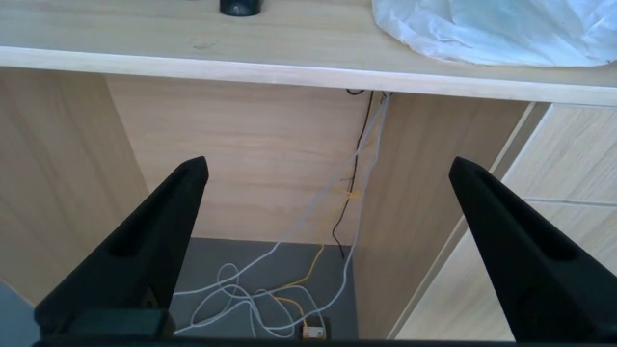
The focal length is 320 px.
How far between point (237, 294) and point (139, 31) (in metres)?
0.989

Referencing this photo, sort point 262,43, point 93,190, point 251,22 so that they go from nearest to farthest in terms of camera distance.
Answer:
point 262,43 → point 251,22 → point 93,190

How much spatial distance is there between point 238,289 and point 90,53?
100.9cm

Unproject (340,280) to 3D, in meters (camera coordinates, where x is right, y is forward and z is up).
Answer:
(0.123, 1.170, -0.373)

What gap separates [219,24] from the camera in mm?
355

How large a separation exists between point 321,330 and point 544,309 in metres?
1.089

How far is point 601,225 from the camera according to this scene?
41.6 cm

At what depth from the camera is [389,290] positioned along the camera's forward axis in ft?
2.503

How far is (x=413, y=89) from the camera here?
0.279 metres

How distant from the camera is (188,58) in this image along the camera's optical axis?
10.73 inches

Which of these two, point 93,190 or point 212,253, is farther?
point 212,253

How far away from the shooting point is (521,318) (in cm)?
8.9

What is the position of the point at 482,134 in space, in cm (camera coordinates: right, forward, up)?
(23.2, 41.8, 5.9)

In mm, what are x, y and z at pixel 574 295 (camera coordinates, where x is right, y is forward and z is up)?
(60, 71, -26)

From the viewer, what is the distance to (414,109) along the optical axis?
0.658m

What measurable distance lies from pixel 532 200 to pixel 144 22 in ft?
1.627

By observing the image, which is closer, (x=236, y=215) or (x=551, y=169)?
(x=551, y=169)

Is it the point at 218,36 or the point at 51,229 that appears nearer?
the point at 218,36

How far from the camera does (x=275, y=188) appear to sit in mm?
1067

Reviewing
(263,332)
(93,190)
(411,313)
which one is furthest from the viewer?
(263,332)

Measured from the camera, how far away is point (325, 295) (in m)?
1.136

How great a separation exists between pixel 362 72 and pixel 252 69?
95 millimetres

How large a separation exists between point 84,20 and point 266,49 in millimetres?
213
